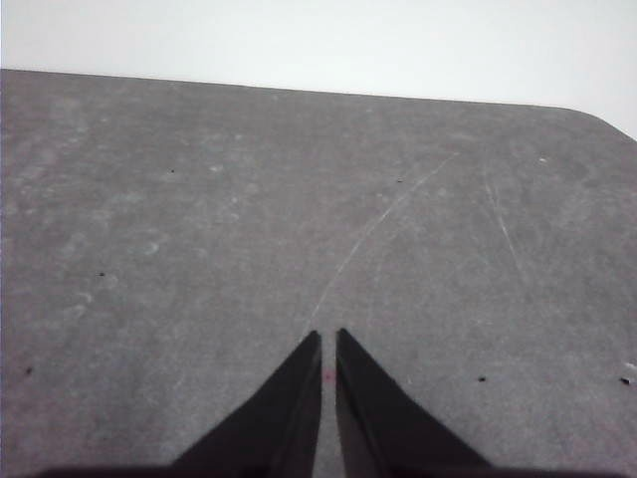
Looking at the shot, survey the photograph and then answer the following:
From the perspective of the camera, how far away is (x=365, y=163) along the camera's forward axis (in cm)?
50.1

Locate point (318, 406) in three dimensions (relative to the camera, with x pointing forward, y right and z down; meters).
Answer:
(0.108, -0.002, 0.041)

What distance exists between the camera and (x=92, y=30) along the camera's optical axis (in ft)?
2.070

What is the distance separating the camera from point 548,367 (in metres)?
0.279

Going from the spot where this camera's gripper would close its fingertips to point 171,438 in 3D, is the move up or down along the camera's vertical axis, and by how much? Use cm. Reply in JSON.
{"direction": "down", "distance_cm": 6.7}

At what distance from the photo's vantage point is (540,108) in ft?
2.446

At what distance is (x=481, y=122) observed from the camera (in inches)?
25.93

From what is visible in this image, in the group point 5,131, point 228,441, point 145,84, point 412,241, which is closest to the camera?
point 228,441

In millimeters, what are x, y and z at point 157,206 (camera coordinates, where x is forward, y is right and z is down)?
(386, -145, -27)

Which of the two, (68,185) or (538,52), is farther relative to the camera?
(538,52)

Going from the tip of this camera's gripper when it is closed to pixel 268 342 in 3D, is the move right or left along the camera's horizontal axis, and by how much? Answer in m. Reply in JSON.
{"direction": "left", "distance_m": 0.036}

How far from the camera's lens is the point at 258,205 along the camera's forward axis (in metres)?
0.404

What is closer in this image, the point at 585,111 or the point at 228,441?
the point at 228,441

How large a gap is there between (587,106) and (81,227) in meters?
0.743

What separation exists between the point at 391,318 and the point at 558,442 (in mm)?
115

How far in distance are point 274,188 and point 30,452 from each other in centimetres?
28.4

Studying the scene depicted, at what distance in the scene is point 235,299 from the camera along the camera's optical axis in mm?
301

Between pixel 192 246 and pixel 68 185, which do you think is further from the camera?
pixel 68 185

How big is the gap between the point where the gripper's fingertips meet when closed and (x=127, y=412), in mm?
155

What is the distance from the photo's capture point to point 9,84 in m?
0.598

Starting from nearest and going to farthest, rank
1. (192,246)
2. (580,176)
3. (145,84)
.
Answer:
(192,246) → (580,176) → (145,84)

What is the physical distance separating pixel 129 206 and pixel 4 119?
0.251 metres

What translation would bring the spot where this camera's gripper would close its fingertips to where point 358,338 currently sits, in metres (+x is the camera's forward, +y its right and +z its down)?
(0.160, 0.019, 0.034)

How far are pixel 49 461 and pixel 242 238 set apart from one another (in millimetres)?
196

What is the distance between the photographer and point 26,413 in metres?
0.220

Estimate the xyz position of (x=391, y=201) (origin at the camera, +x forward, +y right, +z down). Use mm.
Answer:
(436, 63, -35)

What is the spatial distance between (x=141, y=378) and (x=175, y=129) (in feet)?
1.167
